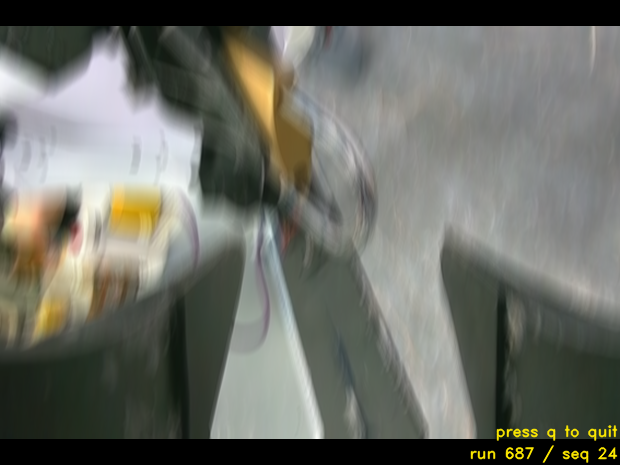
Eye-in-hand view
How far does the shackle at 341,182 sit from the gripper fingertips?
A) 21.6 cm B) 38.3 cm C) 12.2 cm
B) 38.3 cm

